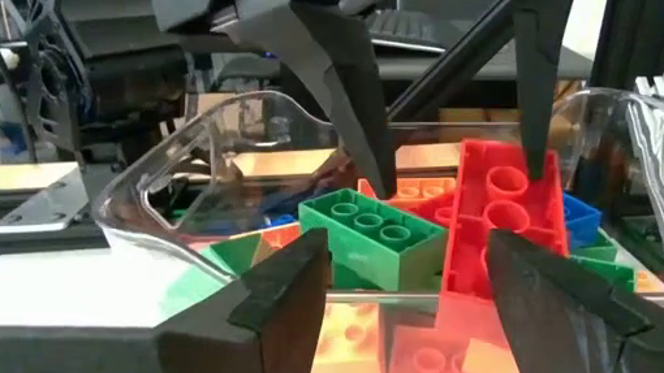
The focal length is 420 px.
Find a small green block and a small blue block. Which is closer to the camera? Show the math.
Small green block: at (388, 243), depth ≈ 15.6 cm
Small blue block: at (582, 216), depth ≈ 23.6 cm
Comparison: 15.6 < 23.6
Closer: small green block
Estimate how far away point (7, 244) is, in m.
0.30
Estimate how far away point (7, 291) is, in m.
0.26
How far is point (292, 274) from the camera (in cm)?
7.7
